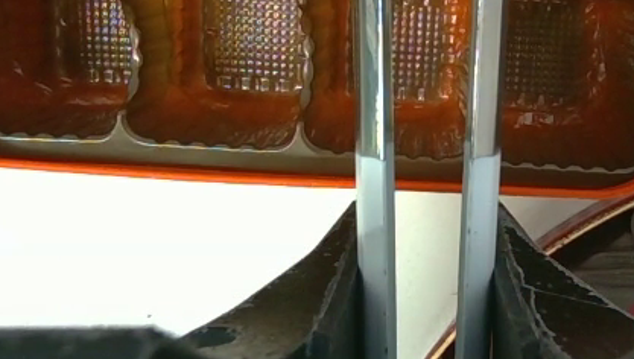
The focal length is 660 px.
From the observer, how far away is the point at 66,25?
207 millimetres

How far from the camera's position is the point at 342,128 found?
0.541ft

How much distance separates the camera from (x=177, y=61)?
0.180 m

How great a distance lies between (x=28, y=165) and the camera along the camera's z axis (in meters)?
0.166

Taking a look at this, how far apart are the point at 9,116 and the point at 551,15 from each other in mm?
146

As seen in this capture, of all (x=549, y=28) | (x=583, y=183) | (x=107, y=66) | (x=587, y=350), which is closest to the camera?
(x=587, y=350)

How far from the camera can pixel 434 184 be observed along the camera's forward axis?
0.152m

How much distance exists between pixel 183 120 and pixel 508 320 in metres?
0.108

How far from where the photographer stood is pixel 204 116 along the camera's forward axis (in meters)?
0.176

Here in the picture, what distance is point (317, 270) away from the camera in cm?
10.3

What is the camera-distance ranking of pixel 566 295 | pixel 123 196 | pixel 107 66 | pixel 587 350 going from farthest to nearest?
pixel 123 196, pixel 107 66, pixel 566 295, pixel 587 350

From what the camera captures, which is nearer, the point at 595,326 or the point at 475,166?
the point at 595,326

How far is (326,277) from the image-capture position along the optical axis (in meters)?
0.100

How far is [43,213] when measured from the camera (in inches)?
9.28

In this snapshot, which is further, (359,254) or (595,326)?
(359,254)

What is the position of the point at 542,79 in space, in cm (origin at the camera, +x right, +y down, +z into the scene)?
(6.8, -3.0, 19.0)

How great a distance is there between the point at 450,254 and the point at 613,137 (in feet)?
0.264

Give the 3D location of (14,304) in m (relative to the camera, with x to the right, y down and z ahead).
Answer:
(-0.101, 0.042, 0.249)

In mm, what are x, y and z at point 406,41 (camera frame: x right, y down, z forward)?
(27, -41, 193)

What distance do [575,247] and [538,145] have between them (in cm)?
5.1

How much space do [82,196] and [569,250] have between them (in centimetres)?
15.8

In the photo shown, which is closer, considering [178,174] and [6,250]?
[178,174]

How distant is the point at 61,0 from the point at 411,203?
0.121 metres
